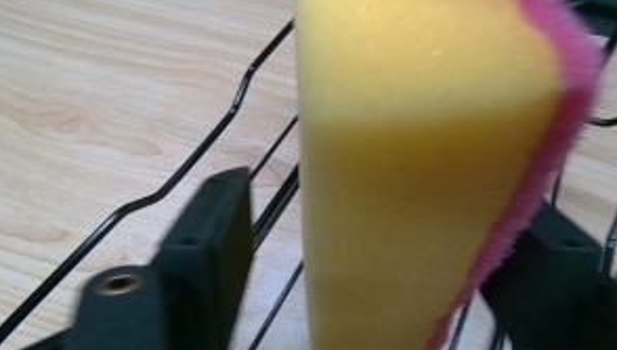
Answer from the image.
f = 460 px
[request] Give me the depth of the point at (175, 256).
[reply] 7.6 centimetres.
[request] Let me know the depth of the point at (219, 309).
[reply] 7.9 centimetres.
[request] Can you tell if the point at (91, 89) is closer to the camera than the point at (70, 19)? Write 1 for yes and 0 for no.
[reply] 1
